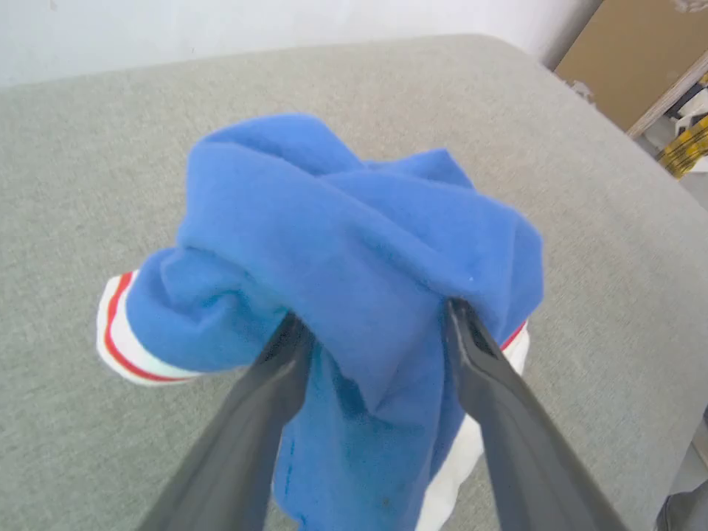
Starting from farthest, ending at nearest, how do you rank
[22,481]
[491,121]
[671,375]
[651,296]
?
[491,121] > [651,296] > [671,375] > [22,481]

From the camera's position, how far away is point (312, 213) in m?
0.091

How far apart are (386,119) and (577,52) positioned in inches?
32.41

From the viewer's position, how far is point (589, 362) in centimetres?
23.2

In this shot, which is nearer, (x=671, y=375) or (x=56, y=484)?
(x=56, y=484)

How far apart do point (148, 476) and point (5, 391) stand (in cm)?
6.5

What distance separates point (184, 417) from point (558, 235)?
27.9 centimetres

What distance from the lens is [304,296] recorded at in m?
0.088

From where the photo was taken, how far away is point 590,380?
227 mm

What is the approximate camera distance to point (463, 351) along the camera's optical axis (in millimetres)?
84

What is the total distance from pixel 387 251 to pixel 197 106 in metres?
0.236

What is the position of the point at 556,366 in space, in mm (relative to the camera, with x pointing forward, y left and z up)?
(223, -129, -66)

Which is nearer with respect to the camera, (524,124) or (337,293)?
(337,293)

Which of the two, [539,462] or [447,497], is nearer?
[539,462]

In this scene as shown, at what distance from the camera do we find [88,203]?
0.203 meters

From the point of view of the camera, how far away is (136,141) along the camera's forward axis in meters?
0.235

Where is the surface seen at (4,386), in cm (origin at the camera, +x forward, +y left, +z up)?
(15.1, 13.6, -4.7)

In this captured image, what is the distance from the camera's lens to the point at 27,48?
0.344 m

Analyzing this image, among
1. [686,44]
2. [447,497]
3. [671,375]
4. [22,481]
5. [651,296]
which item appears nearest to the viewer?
[22,481]

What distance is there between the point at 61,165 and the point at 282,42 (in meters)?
0.359

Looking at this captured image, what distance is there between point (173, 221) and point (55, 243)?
0.052 meters

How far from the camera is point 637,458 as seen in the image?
0.697ft

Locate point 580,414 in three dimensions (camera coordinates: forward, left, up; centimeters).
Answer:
(21.3, -14.0, -9.3)
